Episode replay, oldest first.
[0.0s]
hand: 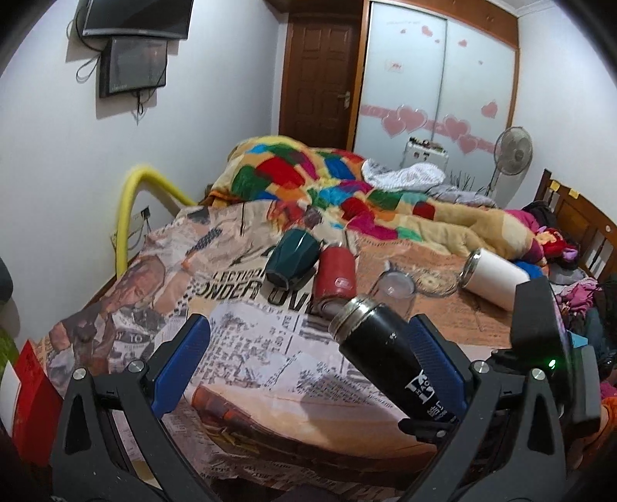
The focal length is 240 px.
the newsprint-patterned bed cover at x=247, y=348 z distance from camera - 29 cm
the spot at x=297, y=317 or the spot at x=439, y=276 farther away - the spot at x=439, y=276
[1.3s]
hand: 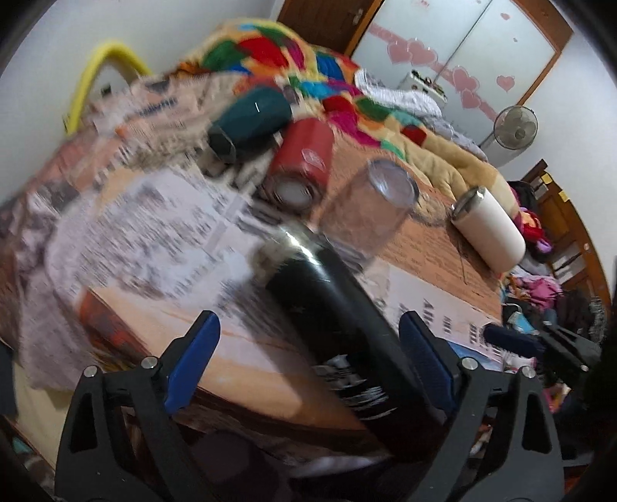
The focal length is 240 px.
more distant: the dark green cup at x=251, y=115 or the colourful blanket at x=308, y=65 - the colourful blanket
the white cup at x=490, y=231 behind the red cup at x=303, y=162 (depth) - 8 cm
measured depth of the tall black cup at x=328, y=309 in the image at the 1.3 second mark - 14 cm
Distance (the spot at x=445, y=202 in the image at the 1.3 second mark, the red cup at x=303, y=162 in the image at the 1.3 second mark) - 29 cm
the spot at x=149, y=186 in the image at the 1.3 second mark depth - 20 cm
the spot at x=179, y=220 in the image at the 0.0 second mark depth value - 66 cm
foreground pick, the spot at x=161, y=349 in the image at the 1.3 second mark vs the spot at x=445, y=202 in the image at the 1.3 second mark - the spot at x=161, y=349 in the image at the 1.3 second mark
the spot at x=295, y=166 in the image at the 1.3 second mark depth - 19 cm
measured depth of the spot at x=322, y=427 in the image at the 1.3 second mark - 15 cm
